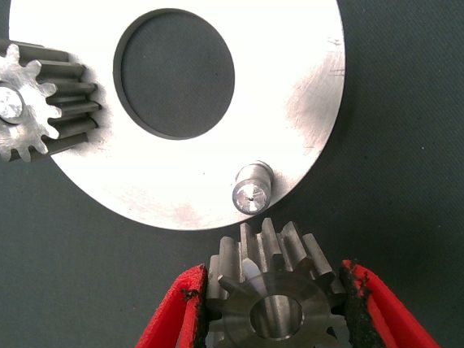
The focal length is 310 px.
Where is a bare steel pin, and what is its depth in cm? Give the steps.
Position in the image: (252, 187)
Endpoints: (235, 186), (272, 190)
Span in pixels = √((272 − 235)² + (190 − 186)²) = 37 px
Real span ≈ 1.4 cm
Depth = focal length × real span / span in pixels = 310 × 1.4 / 37 = 11.7 cm
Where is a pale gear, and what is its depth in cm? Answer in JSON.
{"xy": [32, 102], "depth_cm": 10.6}
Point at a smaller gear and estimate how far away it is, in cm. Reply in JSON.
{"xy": [272, 304], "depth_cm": 8.9}
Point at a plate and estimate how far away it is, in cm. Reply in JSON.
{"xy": [309, 81], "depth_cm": 12.5}
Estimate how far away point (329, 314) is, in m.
0.085
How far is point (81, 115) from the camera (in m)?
0.125
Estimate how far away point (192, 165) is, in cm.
13.9
